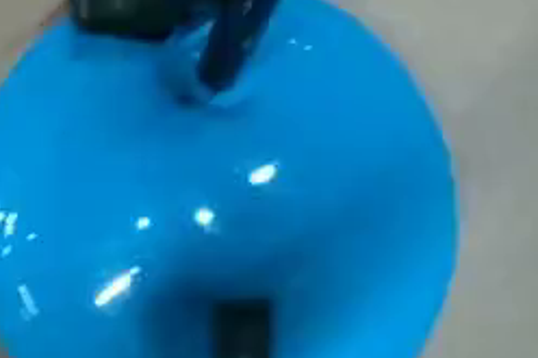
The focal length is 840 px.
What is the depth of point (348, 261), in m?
0.23
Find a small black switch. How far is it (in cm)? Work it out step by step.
Location: (246, 339)
Opposite edges: (213, 338), (272, 338)
Size in pixels = 272 − 213 = 59 px
Real size ≈ 1.4 cm
Distance = focal length × real size ÷ size in pixels = 840 × 1.4 ÷ 59 = 19.9 cm
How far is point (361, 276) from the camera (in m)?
0.23
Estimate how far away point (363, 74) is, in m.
0.24
